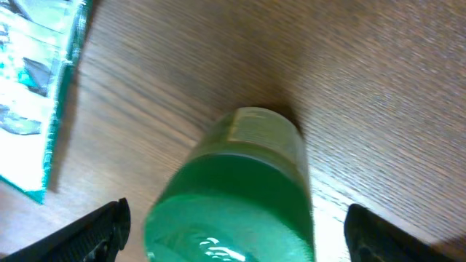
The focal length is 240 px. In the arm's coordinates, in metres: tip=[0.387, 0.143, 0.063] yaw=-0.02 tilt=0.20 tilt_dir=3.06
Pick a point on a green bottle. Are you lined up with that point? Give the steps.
Green bottle: at (230, 214)
Where the gripper would land: (230, 216)
Error right in the picture ≈ 0.004 m
Error up in the picture ≈ 0.016 m
Picture right, in the arm's axes = (cos(yaw), sin(yaw)) = (cos(-0.02), sin(-0.02)) = (1.000, -0.020)
Picture up, in the arm's axes = (-sin(yaw), cos(yaw)) = (0.020, 1.000)
Move = error right × picture right + error up × picture up = 0.004 × (1.000, -0.020) + 0.016 × (0.020, 1.000) = (0.004, 0.016) m
Goal = tip + move = (0.387, 0.143) + (0.004, 0.016) = (0.391, 0.159) m
Distance to move = √(0.004² + 0.016²) = 0.016 m
Lined up (within 0.02 m)? 0.016 < 0.02, so yes
